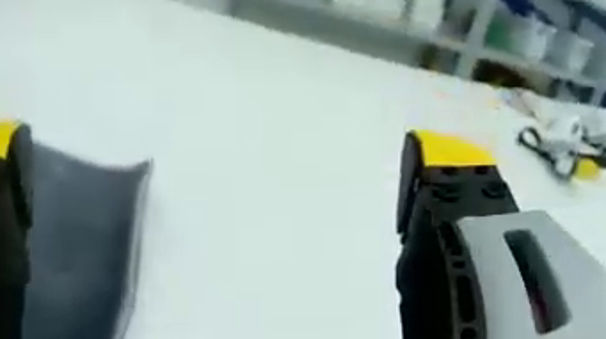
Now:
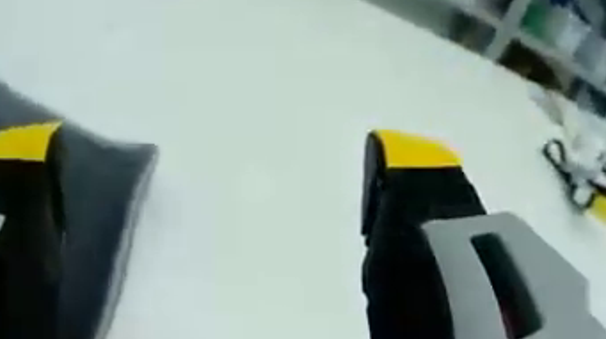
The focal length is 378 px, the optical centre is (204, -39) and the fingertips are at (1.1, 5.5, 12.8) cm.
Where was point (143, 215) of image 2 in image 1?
[146, 229]
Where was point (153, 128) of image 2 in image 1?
[147, 153]
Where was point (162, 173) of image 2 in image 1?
[160, 191]
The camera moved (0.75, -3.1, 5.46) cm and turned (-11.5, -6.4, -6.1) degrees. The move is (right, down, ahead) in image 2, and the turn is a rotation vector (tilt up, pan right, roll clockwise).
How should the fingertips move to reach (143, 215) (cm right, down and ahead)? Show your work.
Same point in image 1: (146, 229)
Lens distortion: large, but it has little effect on this depth
Without the rotation = (146, 229) rotated by (11.5, 6.4, 6.1) degrees = (172, 121)
Parallax in y = 121 - 215 = -94 px
Pixels from centre = 121 - (-39) = 160 px
Depth = (focal length * move down - pixels from centre * move ahead) / parallax = (378 * (-3.1) - 160 * 5.46) / (-94) = (-1171.8 - 873.6) / (-94) = -2045.4 / (-94) = 21.8 cm
Right of the camera ~ -4.3 cm
Down from the camera ~ 17.8 cm
From the fingertips = (right, down, depth) - fingertips = (-4.3, 17.8, 21.8) - (1.1, 5.5, 12.8) = (-5.4, 12.3, 9.0) cm
Between the fingers? no
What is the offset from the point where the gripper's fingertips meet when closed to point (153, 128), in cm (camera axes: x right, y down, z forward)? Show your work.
Same point in image 1: (147, 153)
Lens distortion: too large to triangulate
Depth ~ 29.0 cm
Right of the camera ~ -4.2 cm
Down from the camera ~ 13.9 cm
From the fingertips = (right, down, depth) - fingertips = (-4.2, 13.9, 29.0) - (1.1, 5.5, 12.8) = (-5.3, 8.4, 16.2) cm
Between the fingers? no
